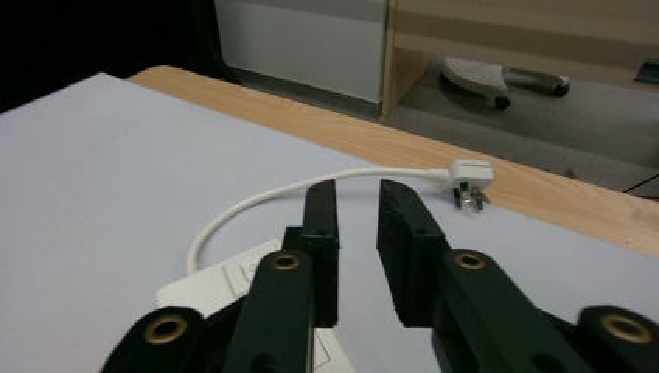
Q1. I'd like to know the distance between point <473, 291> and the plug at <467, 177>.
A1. 22.9 cm

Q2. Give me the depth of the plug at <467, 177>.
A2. 27.1 cm

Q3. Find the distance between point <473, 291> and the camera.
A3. 6.1 cm

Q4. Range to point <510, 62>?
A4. 120.1 cm

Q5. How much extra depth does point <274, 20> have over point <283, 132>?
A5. 115.3 cm

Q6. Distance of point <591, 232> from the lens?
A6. 28.7 cm

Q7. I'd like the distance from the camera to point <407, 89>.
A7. 170.3 cm

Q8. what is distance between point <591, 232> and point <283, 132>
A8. 30.7 cm

